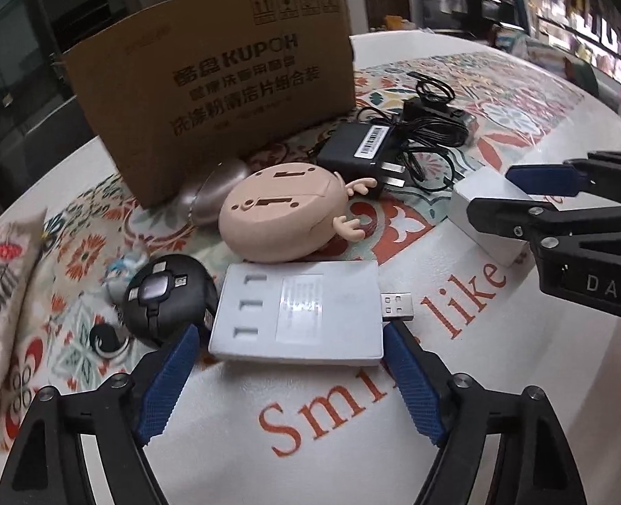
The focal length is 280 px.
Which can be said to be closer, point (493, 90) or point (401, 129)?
point (401, 129)

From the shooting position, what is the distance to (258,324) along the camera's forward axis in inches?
4.50

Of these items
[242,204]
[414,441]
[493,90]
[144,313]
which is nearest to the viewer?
[414,441]

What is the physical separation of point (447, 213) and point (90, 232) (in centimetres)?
29.7

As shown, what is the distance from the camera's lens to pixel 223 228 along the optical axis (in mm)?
136

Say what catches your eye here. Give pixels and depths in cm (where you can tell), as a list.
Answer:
- round black cable reel (169,296)
- USB plug (397,307): 11.3 cm

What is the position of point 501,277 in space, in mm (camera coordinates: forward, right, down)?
(129, 105, 14)

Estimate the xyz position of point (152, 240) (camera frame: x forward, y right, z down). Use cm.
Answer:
(18.3, -11.5, -0.9)

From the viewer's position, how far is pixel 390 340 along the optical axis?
0.104 meters

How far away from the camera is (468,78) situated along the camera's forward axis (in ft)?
1.066

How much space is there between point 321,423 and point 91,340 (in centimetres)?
14.0

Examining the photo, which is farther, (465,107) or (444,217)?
(465,107)

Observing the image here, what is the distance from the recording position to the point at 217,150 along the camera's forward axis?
0.655 ft

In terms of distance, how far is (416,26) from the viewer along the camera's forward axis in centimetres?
194.4

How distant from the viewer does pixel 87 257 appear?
185 mm

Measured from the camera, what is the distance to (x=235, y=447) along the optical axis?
96 millimetres

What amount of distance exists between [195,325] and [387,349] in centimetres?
8.3

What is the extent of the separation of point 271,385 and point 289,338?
2.6 cm
